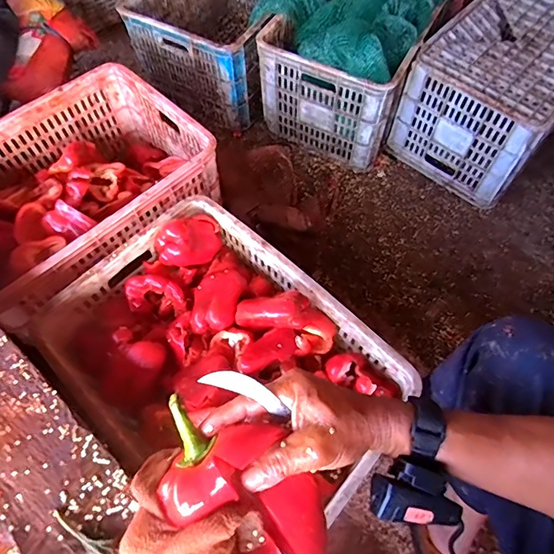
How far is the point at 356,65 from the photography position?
0.88 meters

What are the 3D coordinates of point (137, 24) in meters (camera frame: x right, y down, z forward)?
(-0.350, -0.642, 1.075)

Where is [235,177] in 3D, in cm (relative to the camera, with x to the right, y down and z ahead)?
(-9.8, -24.8, 105.2)

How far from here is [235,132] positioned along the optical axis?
121.1 centimetres

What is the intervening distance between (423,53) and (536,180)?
491 millimetres

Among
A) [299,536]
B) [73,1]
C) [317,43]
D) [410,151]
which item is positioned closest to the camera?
[299,536]

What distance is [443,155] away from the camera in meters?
1.08

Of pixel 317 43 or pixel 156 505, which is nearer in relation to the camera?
pixel 156 505

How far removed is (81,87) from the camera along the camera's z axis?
3.031 feet

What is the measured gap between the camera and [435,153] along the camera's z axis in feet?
3.57

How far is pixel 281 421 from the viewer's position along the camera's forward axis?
1.202ft

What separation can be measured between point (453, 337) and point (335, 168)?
538mm

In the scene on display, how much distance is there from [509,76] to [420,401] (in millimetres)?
876

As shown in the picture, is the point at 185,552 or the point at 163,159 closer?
the point at 185,552

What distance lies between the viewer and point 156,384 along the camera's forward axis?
0.66 meters

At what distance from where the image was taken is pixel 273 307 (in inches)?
25.78

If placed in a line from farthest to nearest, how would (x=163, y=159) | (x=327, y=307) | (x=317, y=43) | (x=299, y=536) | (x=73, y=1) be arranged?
(x=73, y=1) > (x=163, y=159) > (x=317, y=43) > (x=327, y=307) > (x=299, y=536)

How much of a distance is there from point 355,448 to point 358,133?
34.45 inches

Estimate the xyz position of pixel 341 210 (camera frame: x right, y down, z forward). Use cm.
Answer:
(17.0, -17.3, 110.1)

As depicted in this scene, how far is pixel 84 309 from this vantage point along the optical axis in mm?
737

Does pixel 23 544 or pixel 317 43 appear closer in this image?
pixel 23 544

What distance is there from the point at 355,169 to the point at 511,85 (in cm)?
41.7

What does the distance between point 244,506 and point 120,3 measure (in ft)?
4.00
